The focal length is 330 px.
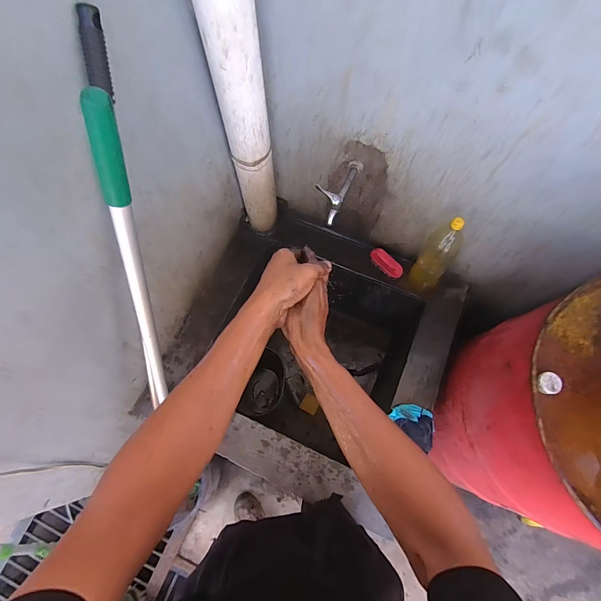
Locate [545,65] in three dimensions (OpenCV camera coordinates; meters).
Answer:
(0.393, -0.376, 0.533)

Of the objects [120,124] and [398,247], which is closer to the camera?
[120,124]

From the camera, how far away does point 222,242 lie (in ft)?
3.626

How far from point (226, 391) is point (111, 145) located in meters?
0.287

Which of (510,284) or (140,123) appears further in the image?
(510,284)

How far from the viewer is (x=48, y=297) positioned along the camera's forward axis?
573mm

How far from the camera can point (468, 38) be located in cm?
55.2

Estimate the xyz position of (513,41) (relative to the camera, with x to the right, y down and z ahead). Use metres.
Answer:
(0.338, -0.412, 0.529)

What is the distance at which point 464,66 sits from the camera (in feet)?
1.927

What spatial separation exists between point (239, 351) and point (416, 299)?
89.8 centimetres

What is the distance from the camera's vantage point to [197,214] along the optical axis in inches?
36.06

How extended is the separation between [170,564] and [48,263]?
1.289 m

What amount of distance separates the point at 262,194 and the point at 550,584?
1.971 meters

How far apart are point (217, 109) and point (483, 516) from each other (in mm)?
1954

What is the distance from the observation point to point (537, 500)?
0.776 metres

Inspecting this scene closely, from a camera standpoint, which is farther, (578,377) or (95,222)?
(578,377)

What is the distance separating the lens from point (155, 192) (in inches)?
28.33

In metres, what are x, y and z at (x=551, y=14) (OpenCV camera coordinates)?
(0.364, -0.415, 0.482)

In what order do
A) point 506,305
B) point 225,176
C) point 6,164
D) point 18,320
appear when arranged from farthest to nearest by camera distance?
1. point 506,305
2. point 225,176
3. point 18,320
4. point 6,164

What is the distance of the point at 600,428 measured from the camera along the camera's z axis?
656 millimetres

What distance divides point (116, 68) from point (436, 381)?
1.297 meters

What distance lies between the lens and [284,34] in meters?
0.660

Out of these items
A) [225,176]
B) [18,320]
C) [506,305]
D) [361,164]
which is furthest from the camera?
[506,305]
